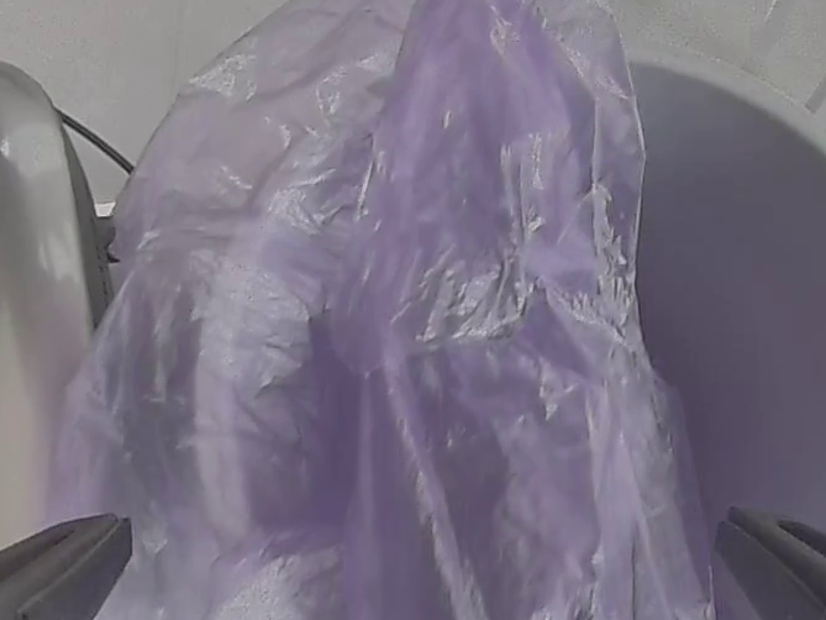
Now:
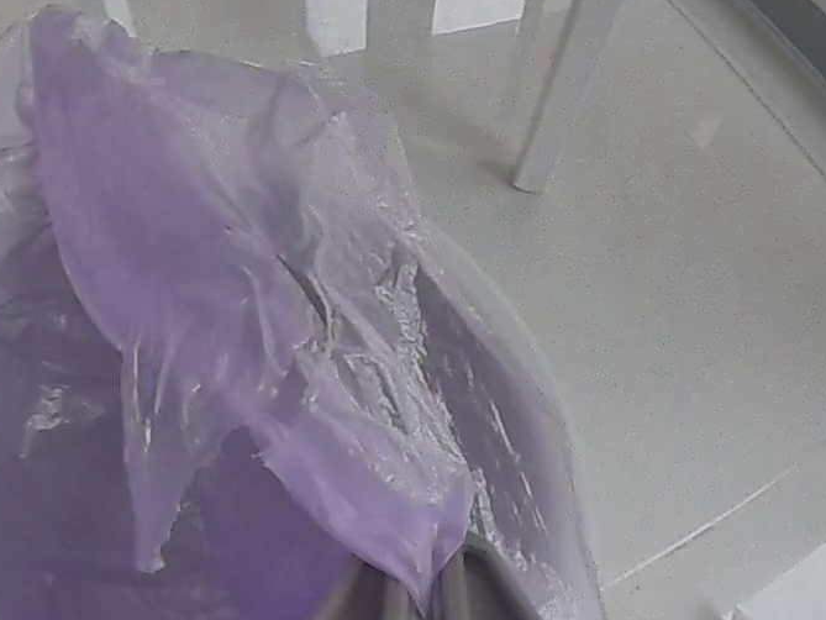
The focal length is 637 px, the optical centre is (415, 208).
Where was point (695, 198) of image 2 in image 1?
out of view
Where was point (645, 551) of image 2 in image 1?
out of view
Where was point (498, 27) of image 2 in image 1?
out of view
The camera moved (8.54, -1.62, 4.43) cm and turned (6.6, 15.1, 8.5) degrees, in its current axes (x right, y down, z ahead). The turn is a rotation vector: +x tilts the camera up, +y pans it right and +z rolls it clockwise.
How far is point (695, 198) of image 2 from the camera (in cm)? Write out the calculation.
Same point in image 1: out of view, so can't triangulate
Depth by eye: about 48.0 cm
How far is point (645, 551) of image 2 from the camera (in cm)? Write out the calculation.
Same point in image 1: out of view, so can't triangulate
Depth by eye: about 34.7 cm
